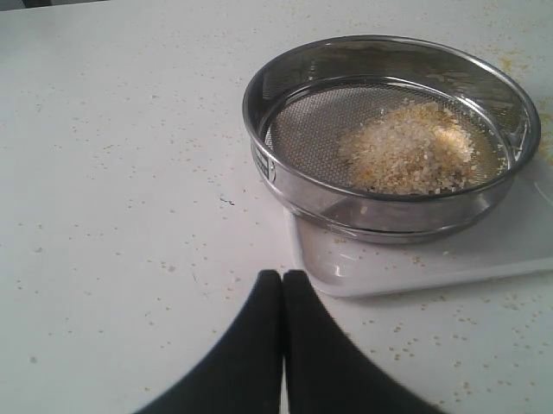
Q1. How far must I push the gripper forward so the fingertips line up with the white tray at (510, 243)? Report lengths in millimetres.
A1. It's 152 millimeters.

Q2. The sieve at (325, 88) — how much sideways and how much up or down to line up? Report lengths in millimetres.
A2. Needs 45 millimeters right and 20 millimeters up to point at the sieve at (325, 88).

Q3. How much does the wrist need to advance for the fingertips to be even with the sieve at (325, 88)? Report lengths in millimetres.
A3. I'd say 304 millimeters.

